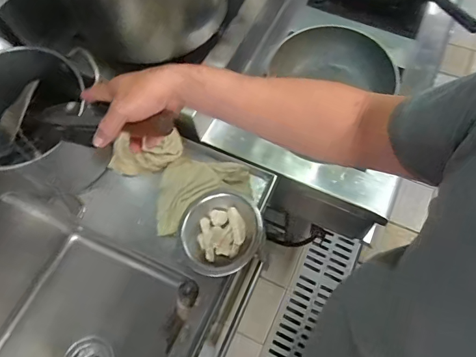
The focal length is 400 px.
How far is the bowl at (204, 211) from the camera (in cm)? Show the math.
Opposite edges: (221, 191), (221, 277)
Real span ≈ 15.9 cm
Span in the image = 277 − 191 = 86 px
Depth = focal length × real span / span in the image = 400 × 15.9 / 86 = 74.0 cm
